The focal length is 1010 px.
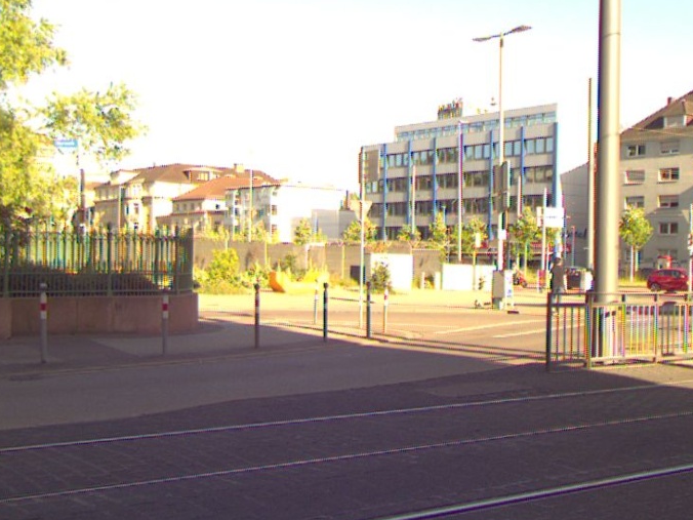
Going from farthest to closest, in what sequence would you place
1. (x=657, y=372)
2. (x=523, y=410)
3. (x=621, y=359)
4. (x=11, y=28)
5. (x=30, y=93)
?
(x=30, y=93), (x=11, y=28), (x=621, y=359), (x=657, y=372), (x=523, y=410)

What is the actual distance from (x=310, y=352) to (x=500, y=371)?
374cm

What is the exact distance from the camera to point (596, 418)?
882 cm

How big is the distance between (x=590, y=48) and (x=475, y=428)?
7.33m

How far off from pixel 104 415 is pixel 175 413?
0.60 m

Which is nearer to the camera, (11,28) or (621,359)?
(621,359)

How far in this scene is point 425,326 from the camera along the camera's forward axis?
20297 mm

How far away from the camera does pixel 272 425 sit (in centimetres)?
813

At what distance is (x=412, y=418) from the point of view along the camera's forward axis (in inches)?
335

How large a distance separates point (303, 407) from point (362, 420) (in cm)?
82

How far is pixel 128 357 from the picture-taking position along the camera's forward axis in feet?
45.0

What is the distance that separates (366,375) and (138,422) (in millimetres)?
3338

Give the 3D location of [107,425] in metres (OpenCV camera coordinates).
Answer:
(-1.92, 1.26, 8.01)

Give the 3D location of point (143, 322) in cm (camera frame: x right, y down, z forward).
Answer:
(-364, 106, 1780)

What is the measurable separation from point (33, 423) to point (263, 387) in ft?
8.38

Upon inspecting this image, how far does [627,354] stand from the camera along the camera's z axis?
556 inches

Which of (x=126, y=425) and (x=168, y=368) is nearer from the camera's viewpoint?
(x=126, y=425)

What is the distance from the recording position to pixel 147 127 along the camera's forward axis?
61.0 meters

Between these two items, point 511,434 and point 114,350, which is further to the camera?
point 114,350

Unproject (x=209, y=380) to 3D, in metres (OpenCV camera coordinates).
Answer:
(-1.55, 1.29, 11.33)

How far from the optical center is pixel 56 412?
28.9ft

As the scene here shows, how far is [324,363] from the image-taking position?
526 inches

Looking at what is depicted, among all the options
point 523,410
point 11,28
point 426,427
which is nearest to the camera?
point 426,427
